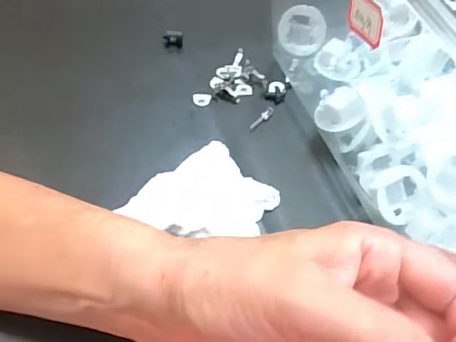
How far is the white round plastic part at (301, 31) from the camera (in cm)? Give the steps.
Edge pixels: (301, 4), (301, 57)
True size ≈ 3.9 cm
Size in the image = 57 - 4 = 53 px
Focal length ≈ 470 px
Depth = focal length · true size / size in the image = 470 · 3.9 / 53 = 34.6 cm
